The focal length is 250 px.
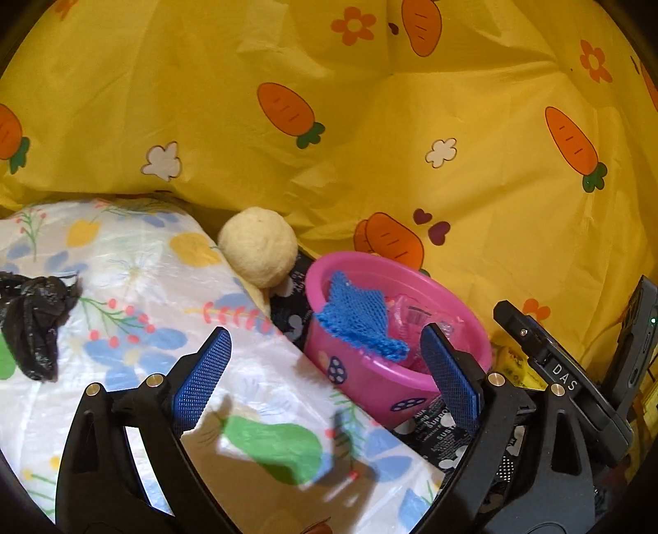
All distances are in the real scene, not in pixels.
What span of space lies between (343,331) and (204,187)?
33.3cm

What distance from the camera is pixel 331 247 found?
57.4cm

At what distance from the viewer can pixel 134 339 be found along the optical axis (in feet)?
0.57

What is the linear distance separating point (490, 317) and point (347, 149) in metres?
0.46

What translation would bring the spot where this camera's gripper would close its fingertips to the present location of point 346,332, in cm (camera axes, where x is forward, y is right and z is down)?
(3.9, 1.5, 1.4)

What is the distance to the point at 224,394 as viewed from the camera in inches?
7.10

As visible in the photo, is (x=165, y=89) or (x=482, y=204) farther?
(x=482, y=204)

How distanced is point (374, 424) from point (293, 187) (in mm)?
478

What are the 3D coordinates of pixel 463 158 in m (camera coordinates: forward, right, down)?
(0.371, 0.246, -0.185)

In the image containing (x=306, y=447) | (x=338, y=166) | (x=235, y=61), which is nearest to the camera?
(x=306, y=447)

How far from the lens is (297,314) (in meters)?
0.54

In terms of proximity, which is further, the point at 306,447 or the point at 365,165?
the point at 365,165

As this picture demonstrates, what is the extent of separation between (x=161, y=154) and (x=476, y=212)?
1.690ft

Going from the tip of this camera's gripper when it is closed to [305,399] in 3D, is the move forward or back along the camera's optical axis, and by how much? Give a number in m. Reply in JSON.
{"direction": "forward", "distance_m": 0.076}

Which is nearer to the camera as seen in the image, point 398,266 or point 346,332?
point 346,332

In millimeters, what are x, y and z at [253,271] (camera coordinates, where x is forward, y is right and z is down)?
(388, -116, 15)

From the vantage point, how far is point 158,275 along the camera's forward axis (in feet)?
0.80

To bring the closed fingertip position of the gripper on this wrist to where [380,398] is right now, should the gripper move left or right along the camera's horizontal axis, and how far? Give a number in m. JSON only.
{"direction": "right", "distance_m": 0.052}

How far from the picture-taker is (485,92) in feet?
1.02

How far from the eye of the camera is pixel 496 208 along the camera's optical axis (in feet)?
1.19

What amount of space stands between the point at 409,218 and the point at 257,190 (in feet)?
0.99

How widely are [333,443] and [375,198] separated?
44.0cm

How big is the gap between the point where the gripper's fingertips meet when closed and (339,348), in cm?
9.6

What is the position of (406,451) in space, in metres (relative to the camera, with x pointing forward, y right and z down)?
(0.184, 0.079, 0.186)

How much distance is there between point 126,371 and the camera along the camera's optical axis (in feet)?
0.48

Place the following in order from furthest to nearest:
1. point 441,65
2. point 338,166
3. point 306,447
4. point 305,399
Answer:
point 338,166 → point 441,65 → point 305,399 → point 306,447

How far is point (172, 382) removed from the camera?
6.8 cm
